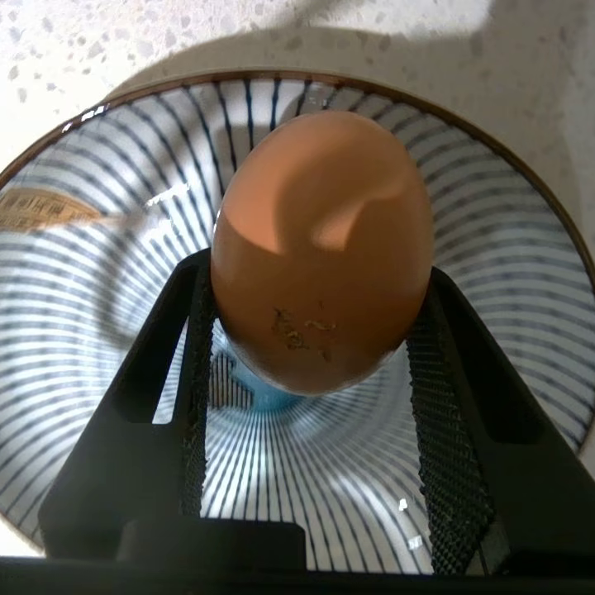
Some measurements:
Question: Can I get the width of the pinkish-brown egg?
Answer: ~4.3 centimetres

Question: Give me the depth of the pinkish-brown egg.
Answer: ~9.3 centimetres

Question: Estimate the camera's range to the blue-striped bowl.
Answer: ~16.3 centimetres

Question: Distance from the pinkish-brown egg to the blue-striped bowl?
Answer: ~10.2 centimetres

